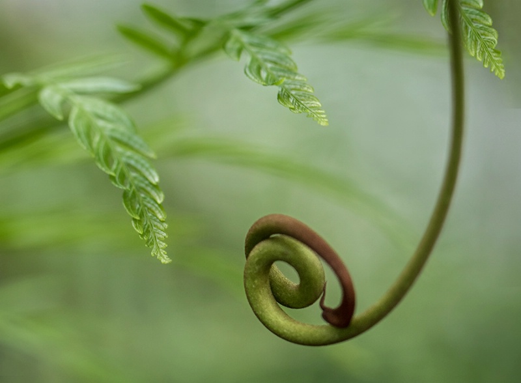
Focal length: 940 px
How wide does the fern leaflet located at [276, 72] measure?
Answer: 0.6 centimeters
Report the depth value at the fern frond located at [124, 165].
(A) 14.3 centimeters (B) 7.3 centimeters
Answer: A
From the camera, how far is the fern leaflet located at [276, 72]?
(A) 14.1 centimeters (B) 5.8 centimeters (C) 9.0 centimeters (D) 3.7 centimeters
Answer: A
